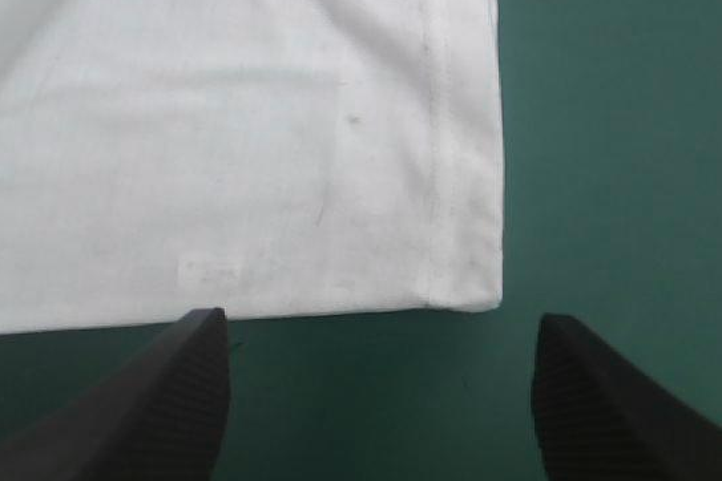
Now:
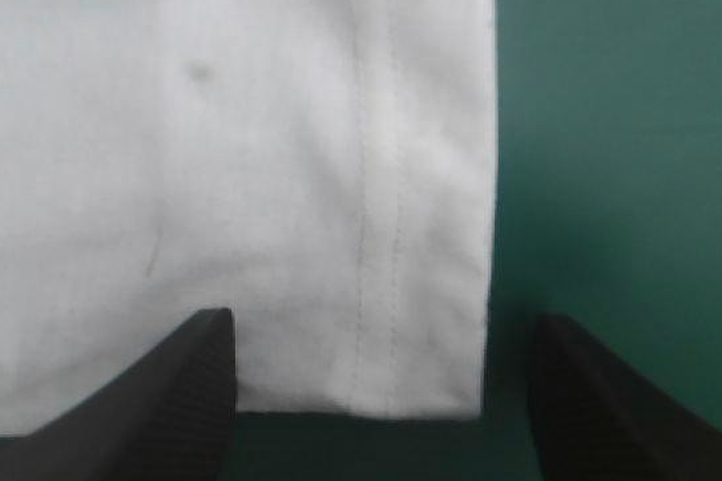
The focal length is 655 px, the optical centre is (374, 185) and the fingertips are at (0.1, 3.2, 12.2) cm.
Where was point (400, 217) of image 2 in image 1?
[454, 194]
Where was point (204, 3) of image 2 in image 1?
[359, 88]
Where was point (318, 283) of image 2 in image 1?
[408, 232]
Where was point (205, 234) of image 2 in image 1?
[348, 203]
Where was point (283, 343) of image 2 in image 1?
[388, 267]
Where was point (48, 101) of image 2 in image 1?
[278, 132]
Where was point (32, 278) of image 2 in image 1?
[257, 222]
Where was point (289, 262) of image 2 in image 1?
[392, 220]
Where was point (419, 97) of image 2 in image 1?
[463, 132]
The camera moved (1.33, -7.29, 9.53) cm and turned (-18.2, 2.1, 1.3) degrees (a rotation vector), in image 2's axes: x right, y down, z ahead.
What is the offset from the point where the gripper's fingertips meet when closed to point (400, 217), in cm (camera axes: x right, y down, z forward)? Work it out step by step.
In image 1: (454, 194)
Lens distortion: small
Corrected for the turn = (454, 194) rotated by (18.2, -2.1, -1.3) degrees = (431, -22)
Disparity in y = -22 - 217 = -239 px
Pixels from centre = -22 - 185 = -207 px
Depth = (focal length * move down - pixels from centre * move ahead) / disparity = (655 * (-7.29) - (-207) * 9.53) / (-239) = (-4774.95 - (-1972.71)) / (-239) = -2802.24 / (-239) = 11.7 cm
Right of the camera = (x - centre x) * depth / focal length = (400 - 374) * 11.7 / 655 = 0.5 cm
Down from the camera = (y - centre y) * depth / focal length = (217 - 185) * 11.7 / 655 = 0.6 cm
Offset = (right, down, depth) - fingertips = (0.5, 0.6, 11.7) - (0.1, 3.2, 12.2) = (0.4, -2.6, -0.5) cm
Between the fingers? no
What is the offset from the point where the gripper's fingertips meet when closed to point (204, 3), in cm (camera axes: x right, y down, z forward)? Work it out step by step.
In image 1: (359, 88)
Lens distortion: small
Corrected for the turn = (359, 88) rotated by (18.2, -2.1, -1.3) degrees = (327, -143)
Disparity in y = -143 - 3 = -146 px
Pixels from centre = -143 - 185 = -328 px
Depth = (focal length * move down - pixels from centre * move ahead) / disparity = (655 * (-7.29) - (-328) * 9.53) / (-146) = (-4774.95 - (-3125.84)) / (-146) = -1649.11 / (-146) = 11.3 cm
Right of the camera = (x - centre x) * depth / focal length = (204 - 374) * 11.3 / 655 = -2.9 cm
Down from the camera = (y - centre y) * depth / focal length = (3 - 185) * 11.3 / 655 = -3.1 cm
Offset = (right, down, depth) - fingertips = (-2.9, -3.1, 11.3) - (0.1, 3.2, 12.2) = (-3.0, -6.3, -0.9) cm
Between the fingers? no
